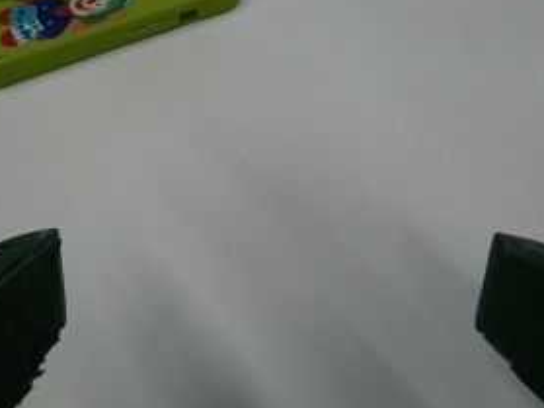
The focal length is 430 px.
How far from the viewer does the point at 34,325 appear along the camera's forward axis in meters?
0.070

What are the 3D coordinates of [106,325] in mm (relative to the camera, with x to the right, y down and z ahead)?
(-54, 39, 133)

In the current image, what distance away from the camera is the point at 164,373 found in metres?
0.124

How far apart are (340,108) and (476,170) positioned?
0.194ft

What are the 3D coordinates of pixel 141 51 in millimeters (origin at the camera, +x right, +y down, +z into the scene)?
(-69, -80, 218)

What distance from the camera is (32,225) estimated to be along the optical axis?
0.156m

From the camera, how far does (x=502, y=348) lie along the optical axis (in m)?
0.085

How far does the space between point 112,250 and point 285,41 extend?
0.450 feet

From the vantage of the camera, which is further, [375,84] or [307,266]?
[375,84]

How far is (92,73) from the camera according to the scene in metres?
0.209

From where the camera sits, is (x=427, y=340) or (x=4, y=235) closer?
(x=427, y=340)

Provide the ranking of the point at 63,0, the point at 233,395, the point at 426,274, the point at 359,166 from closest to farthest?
the point at 233,395
the point at 426,274
the point at 359,166
the point at 63,0

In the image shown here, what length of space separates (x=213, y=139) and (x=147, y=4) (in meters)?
0.101

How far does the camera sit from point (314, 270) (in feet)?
0.471

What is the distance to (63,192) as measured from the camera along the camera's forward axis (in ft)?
0.541

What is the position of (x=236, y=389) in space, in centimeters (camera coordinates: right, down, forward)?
(-1.0, 5.4, 12.2)

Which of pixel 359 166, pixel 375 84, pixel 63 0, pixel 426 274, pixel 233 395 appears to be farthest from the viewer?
pixel 63 0

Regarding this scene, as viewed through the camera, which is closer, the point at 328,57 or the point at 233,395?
the point at 233,395

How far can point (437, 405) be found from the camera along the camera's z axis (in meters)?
0.119

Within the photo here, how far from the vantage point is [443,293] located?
138mm

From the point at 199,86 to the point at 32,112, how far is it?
0.269 feet

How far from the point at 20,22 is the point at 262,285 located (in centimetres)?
20.1
